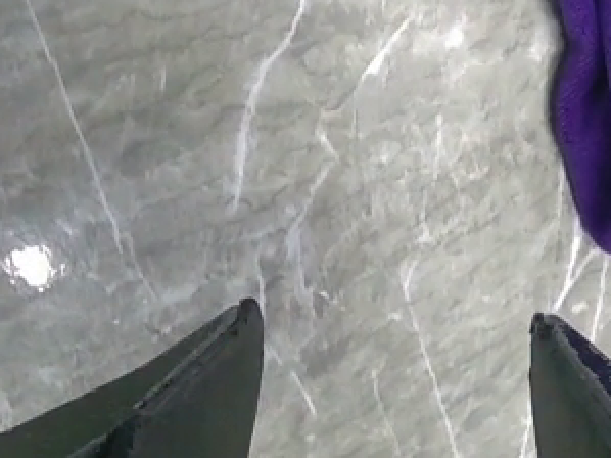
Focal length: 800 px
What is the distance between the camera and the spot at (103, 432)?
~3.6 in
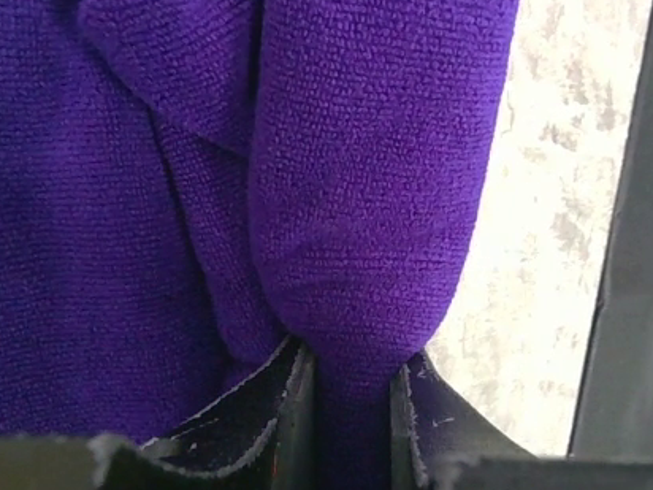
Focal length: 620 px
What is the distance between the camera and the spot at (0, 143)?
~4.2 in
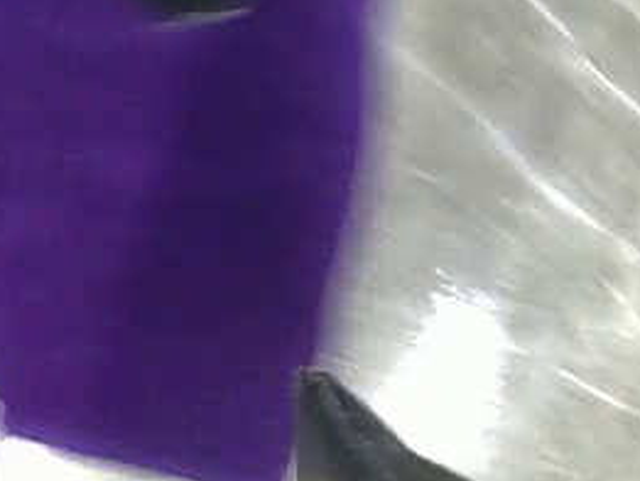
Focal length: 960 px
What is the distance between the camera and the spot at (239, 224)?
~9.7 in
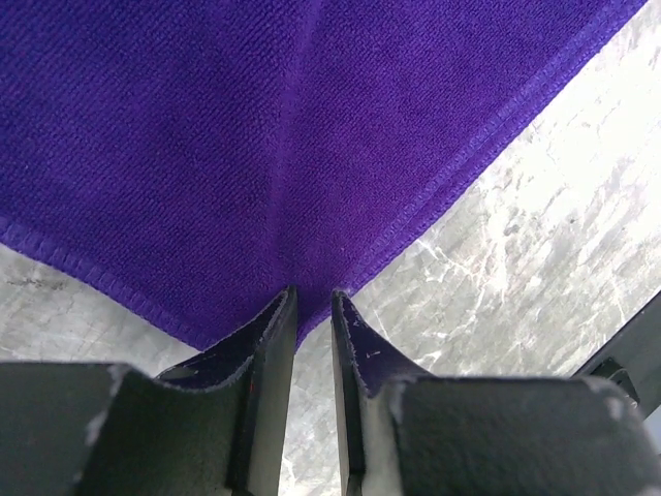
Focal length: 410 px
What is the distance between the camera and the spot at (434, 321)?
~7.5 in
